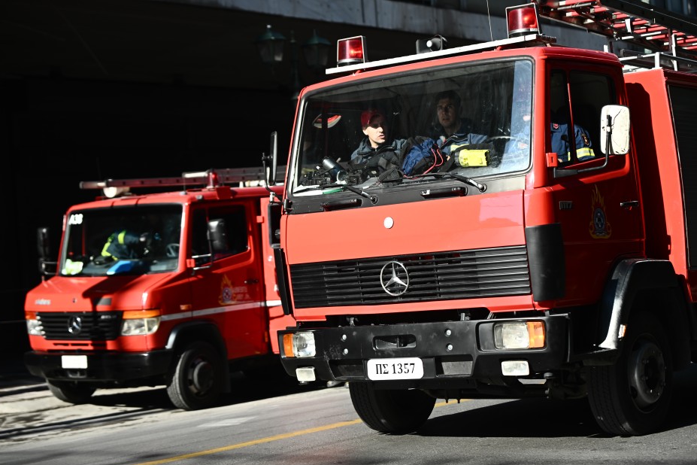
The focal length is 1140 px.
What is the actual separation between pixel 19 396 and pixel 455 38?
11.1m

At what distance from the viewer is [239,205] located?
12.9 m

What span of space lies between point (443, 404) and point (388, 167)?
345 cm

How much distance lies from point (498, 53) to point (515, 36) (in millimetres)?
282

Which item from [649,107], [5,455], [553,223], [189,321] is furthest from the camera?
[189,321]

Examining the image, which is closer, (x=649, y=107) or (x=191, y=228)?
(x=649, y=107)

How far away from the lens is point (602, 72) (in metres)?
7.95

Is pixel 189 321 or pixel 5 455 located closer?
pixel 5 455

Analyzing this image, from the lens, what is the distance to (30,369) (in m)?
12.8

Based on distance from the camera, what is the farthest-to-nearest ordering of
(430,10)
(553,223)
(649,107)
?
(430,10), (649,107), (553,223)

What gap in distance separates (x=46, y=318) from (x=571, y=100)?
722 cm

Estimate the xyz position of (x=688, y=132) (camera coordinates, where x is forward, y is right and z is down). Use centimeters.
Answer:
(857, 256, -76)

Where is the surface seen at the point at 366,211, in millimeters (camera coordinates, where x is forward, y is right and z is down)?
(7715, 122, -145)

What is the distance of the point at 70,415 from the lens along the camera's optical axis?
13016 mm

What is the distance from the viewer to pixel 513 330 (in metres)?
7.16

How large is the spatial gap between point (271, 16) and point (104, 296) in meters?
7.39

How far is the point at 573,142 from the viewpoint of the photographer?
7538 millimetres

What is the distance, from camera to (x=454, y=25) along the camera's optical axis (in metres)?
21.6

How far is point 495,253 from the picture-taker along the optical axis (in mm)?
7234

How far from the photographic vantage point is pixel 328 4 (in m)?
19.0

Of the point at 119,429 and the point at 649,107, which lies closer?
the point at 649,107

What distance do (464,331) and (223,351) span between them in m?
5.81

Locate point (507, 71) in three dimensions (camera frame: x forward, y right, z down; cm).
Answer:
(753, 105, -107)
